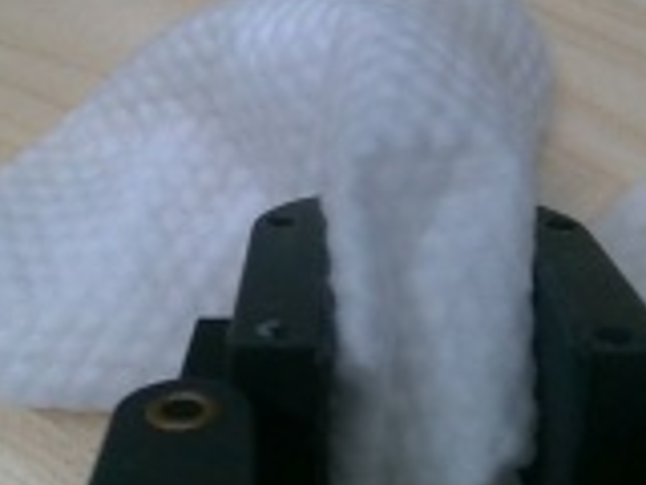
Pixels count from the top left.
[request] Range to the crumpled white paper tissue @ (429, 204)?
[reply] Roughly 8.5 centimetres.
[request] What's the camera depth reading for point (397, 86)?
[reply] Roughly 8.8 centimetres.
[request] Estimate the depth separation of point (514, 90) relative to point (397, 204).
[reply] Roughly 3.3 centimetres.
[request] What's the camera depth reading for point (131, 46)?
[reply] Roughly 14.0 centimetres.
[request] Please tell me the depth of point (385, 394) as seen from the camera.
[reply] Roughly 7.7 centimetres.
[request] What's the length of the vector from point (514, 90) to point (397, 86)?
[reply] Roughly 3.5 centimetres.
